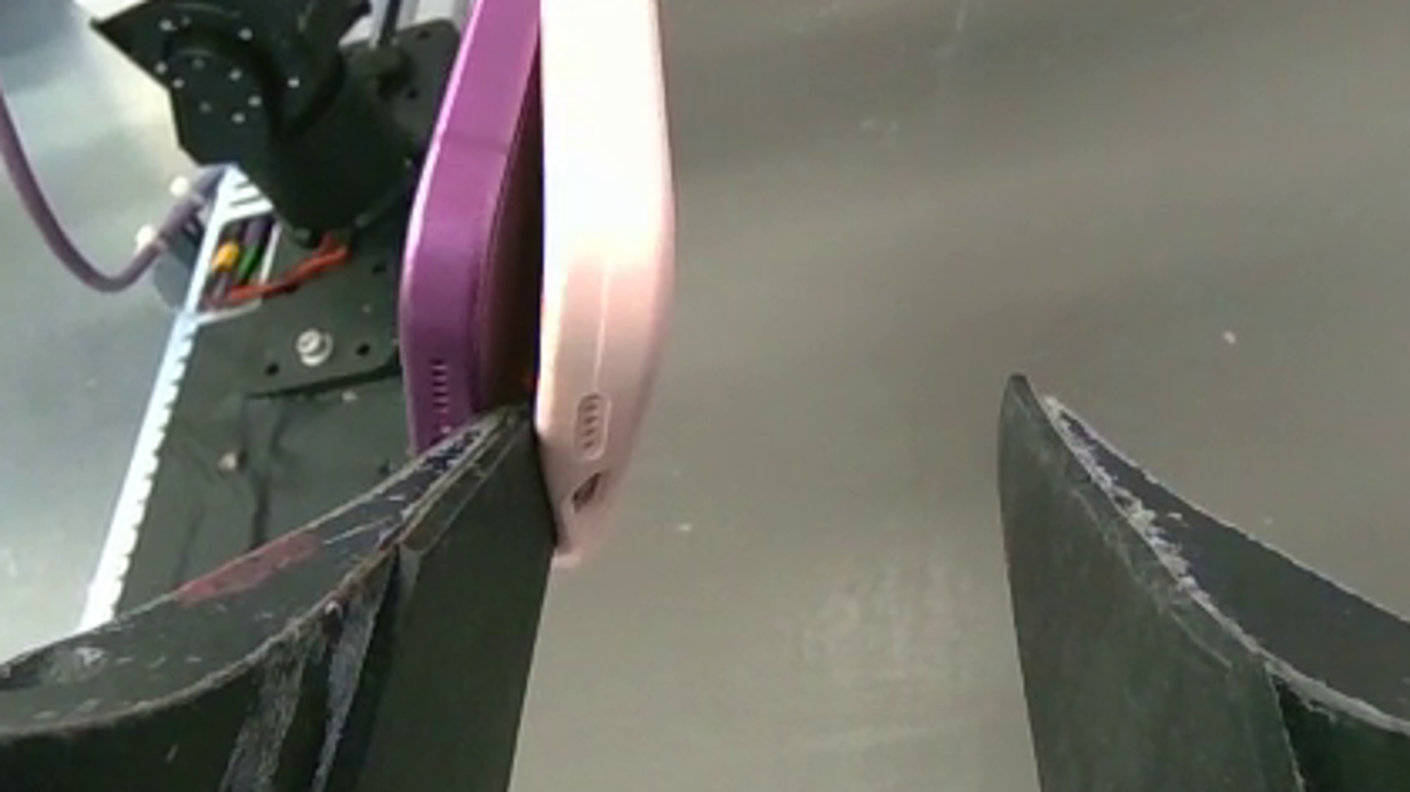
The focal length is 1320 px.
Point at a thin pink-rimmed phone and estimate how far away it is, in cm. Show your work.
Pixel: (602, 82)
Endpoints: (543, 22), (657, 25)
Size in pixels = sqrt((657 - 543)**2 + (25 - 22)**2) = 114 px
Physical size ~ 1.1 cm
Depth = focal length * physical size / size in pixels = 1320 * 1.1 / 114 = 12.7 cm
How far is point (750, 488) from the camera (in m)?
0.434
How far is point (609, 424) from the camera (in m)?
0.130
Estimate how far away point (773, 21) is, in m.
0.569
